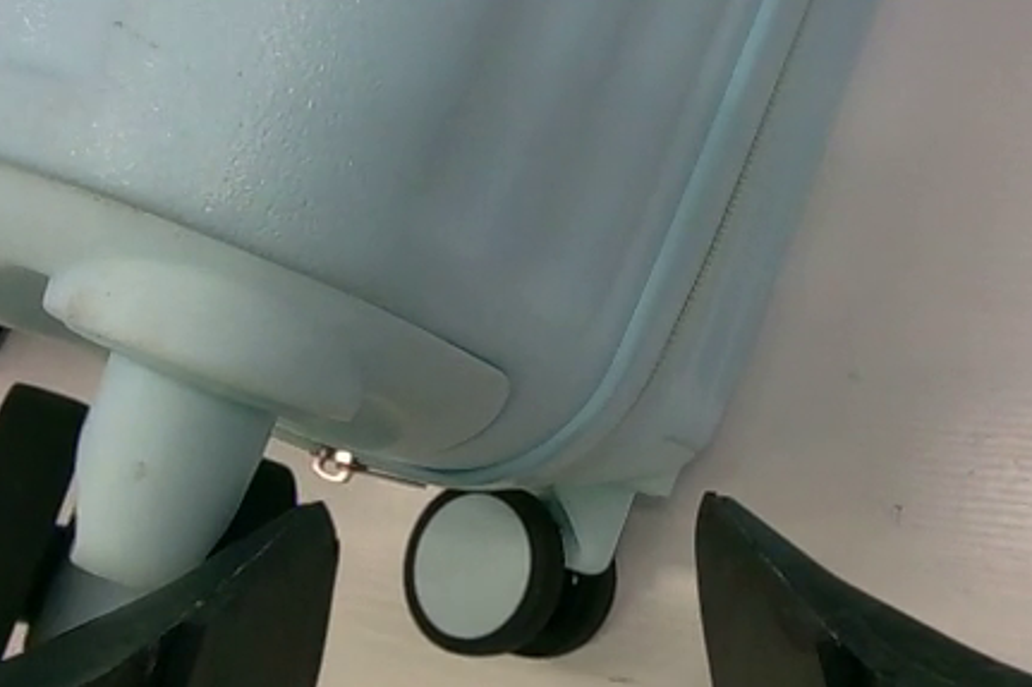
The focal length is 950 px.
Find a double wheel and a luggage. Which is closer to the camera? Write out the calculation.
Double wheel: pixel (489, 587), depth ≈ 28.0 cm
Luggage: pixel (310, 163), depth ≈ 12.0 cm
Comparison: 12.0 < 28.0
Closer to the camera: luggage
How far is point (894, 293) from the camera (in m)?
0.303
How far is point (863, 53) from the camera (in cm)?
32.3
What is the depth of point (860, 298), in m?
0.306
